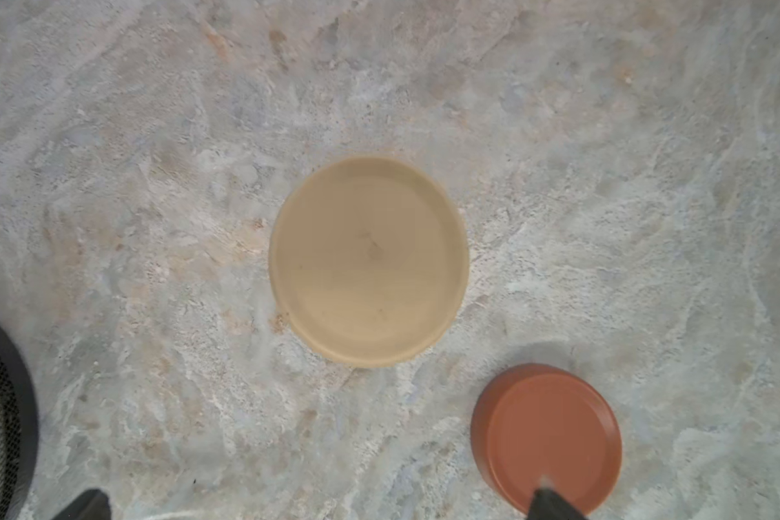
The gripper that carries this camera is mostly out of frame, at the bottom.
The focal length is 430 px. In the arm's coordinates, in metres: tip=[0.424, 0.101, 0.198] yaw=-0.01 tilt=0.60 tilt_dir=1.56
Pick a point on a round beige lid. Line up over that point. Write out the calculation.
Round beige lid: pixel (368, 258)
Spot straight below the gripper: (329, 392)
Error right in the image ≈ 0.015 m
Error up in the image ≈ 0.064 m
Image right, in the arm's axes = (cos(yaw), sin(yaw)) = (cos(-0.01), sin(-0.01)) = (1.000, -0.010)
Image up, in the arm's axes = (-sin(yaw), cos(yaw)) = (0.010, 1.000)
Move = error right × image right + error up × image up = 0.015 × (1.000, -0.010) + 0.064 × (0.010, 1.000) = (0.016, 0.064) m
Goal = tip + move = (0.424, 0.101) + (0.016, 0.064) = (0.440, 0.165) m
Length of the move = √(0.016² + 0.064²) = 0.066 m
Lined up before moving (within 0.02 m)? 0.066 ≥ 0.02, so no
